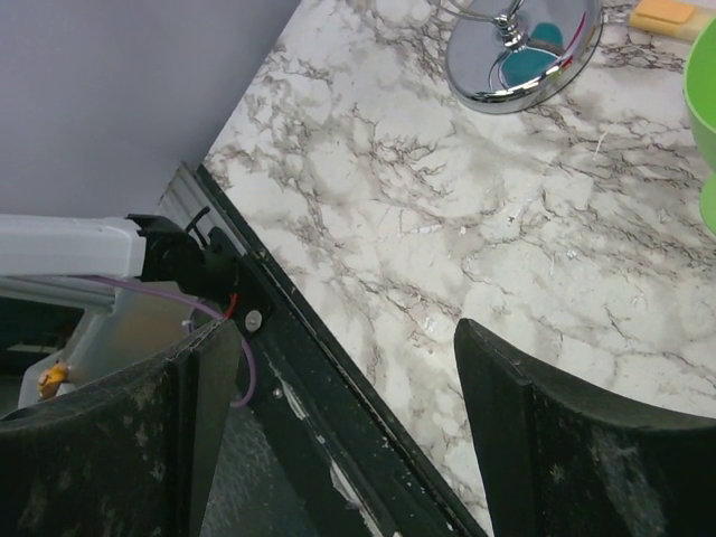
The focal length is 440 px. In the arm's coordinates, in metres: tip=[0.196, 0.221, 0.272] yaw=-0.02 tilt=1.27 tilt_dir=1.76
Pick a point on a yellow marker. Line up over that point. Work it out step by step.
Yellow marker: pixel (675, 19)
Going straight down, the gripper lands at: (545, 380)
Offset right in the picture ≈ 0.143 m
Offset up in the picture ≈ 0.261 m
Picture right, in the arm's axes = (cos(yaw), sin(yaw)) = (cos(-0.02), sin(-0.02)) = (1.000, -0.020)
Picture up, in the arm's axes = (-sin(yaw), cos(yaw)) = (0.020, 1.000)
Move = offset right * picture right + offset up * picture up = 0.143 * (1.000, -0.020) + 0.261 * (0.020, 1.000) = (0.148, 0.258) m
New position = tip + move = (0.196, 0.221) + (0.148, 0.258) = (0.344, 0.479) m
Length of the move = sqrt(0.148^2 + 0.258^2) = 0.297 m
Lined up to begin with (within 0.02 m)? 0.297 >= 0.02, so no
